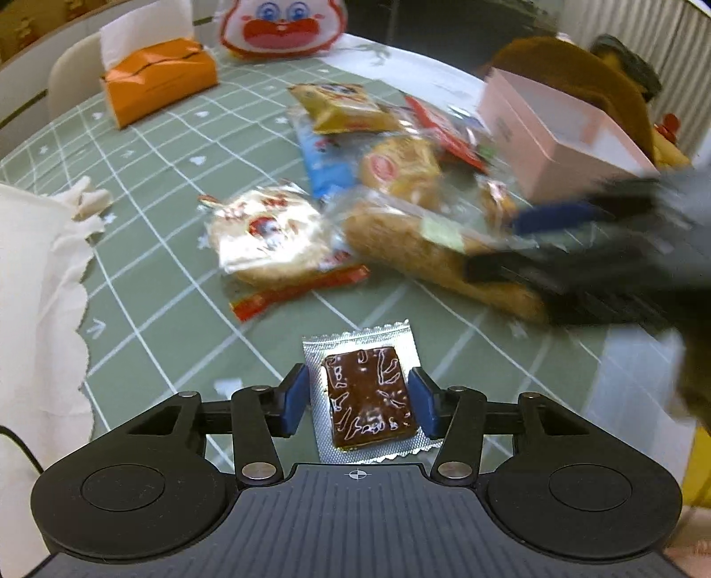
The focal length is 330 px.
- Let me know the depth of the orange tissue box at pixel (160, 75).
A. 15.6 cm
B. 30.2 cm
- B.
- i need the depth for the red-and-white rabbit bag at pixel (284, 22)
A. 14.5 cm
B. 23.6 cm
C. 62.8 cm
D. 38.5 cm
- D.
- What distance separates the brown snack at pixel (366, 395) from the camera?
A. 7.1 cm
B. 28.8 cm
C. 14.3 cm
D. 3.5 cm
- C.
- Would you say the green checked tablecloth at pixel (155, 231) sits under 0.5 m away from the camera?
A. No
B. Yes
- B.
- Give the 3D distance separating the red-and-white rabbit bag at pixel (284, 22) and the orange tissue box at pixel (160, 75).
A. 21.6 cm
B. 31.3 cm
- A.
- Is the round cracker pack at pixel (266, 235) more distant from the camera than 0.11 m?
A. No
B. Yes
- B.
